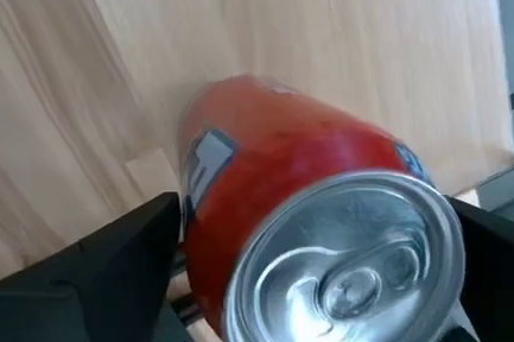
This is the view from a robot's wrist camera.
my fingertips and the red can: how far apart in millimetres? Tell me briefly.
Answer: Approximately 32 millimetres.
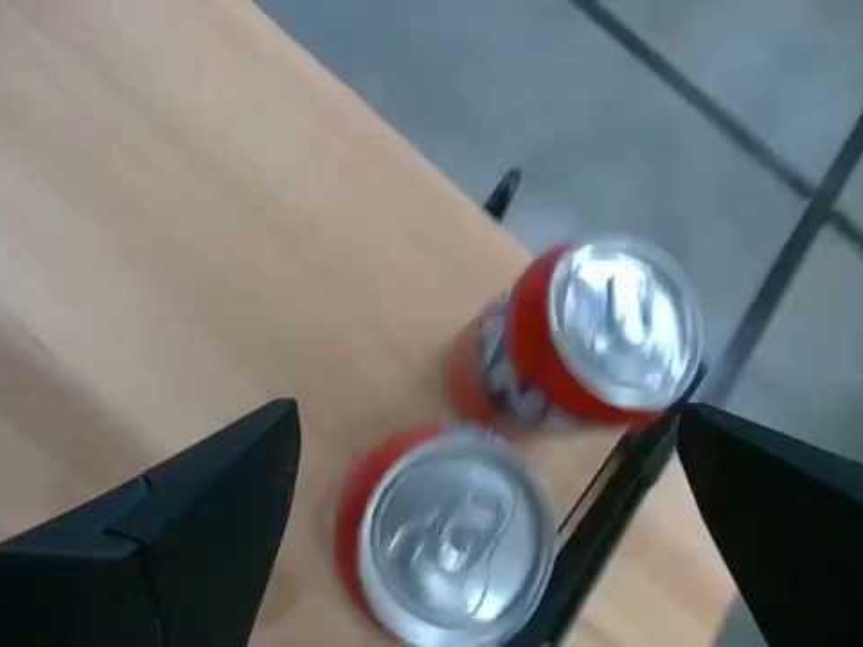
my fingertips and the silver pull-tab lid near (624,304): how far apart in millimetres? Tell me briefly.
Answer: Approximately 89 millimetres.
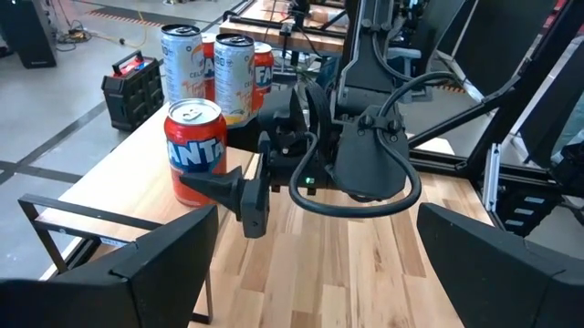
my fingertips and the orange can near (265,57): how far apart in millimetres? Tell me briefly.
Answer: Approximately 435 millimetres.
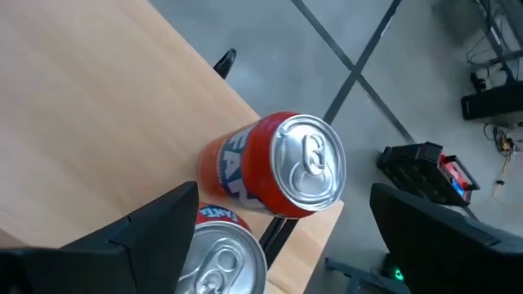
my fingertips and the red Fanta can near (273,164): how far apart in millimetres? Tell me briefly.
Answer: Approximately 29 millimetres.
